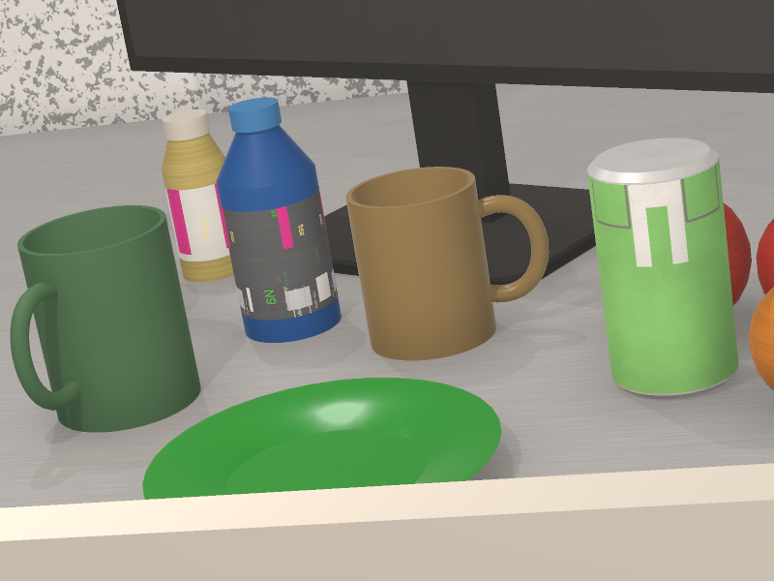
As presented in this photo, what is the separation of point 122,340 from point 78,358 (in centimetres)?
2.7

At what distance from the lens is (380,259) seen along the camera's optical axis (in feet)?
3.305

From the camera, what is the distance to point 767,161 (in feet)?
4.178

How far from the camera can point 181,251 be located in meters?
1.215

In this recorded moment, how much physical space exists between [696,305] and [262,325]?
29.5cm

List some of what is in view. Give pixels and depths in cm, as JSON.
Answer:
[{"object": "mug", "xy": [104, 320], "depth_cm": 97.1}, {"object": "can", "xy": [664, 267], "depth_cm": 89.0}]

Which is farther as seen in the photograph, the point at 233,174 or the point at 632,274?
the point at 233,174

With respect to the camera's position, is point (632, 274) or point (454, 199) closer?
point (632, 274)

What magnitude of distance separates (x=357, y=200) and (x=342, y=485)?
0.222 meters

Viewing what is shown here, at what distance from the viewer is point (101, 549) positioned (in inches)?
18.84

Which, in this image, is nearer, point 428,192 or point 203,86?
point 428,192

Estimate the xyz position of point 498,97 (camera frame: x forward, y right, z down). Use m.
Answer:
(1.567, 0.098, -0.169)

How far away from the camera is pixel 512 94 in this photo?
1569 mm

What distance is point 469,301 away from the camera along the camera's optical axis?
1018mm

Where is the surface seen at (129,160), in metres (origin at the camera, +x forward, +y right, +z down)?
(1.559, -0.224, -0.113)

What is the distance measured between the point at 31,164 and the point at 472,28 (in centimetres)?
59.1

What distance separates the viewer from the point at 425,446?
0.900 meters

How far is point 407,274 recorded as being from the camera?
1.004 m
